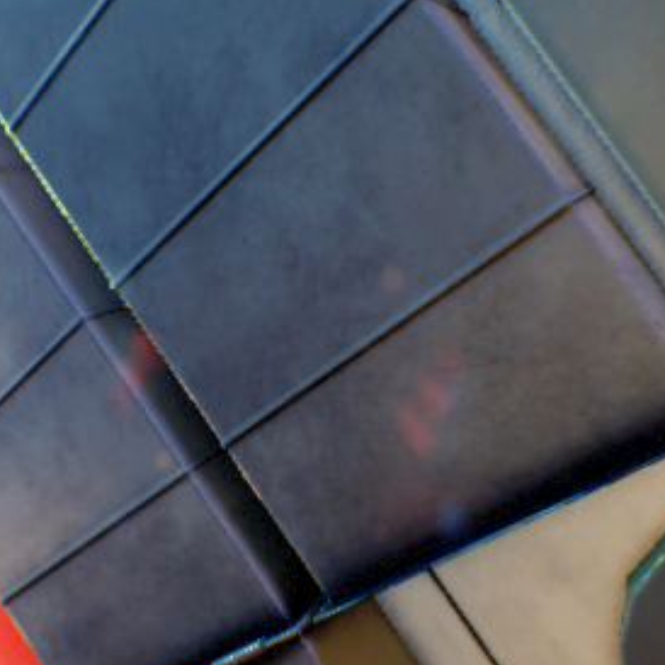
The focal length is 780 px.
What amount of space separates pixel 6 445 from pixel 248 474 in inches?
33.9

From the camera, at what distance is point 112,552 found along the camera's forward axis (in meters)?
2.22

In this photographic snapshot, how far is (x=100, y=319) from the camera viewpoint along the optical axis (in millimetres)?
2115

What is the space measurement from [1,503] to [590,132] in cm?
199

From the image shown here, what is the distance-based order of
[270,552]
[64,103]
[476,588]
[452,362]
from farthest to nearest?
[476,588] > [270,552] > [64,103] > [452,362]

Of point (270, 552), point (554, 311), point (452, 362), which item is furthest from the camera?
point (270, 552)

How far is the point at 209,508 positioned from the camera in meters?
2.03

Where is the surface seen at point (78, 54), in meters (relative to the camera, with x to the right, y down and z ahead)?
(-0.62, -0.67, 1.89)

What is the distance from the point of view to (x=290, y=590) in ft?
6.82

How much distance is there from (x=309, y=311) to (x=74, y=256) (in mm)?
804

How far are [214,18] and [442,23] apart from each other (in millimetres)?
498

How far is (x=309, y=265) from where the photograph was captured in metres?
1.77

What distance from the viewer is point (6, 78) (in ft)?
6.53

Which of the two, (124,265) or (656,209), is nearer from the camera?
(656,209)

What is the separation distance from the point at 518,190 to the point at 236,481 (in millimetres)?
1115

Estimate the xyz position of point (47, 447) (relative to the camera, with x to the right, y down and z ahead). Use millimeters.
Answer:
(-855, 347, 2227)

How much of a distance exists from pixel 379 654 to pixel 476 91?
61.1 inches

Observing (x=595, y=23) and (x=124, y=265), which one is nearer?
(x=595, y=23)

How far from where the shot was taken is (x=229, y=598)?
6.81 ft

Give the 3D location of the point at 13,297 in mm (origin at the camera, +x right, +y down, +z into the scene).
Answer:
(-916, -97, 2150)

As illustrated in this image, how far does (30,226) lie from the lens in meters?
2.11

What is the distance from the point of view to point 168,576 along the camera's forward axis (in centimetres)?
215
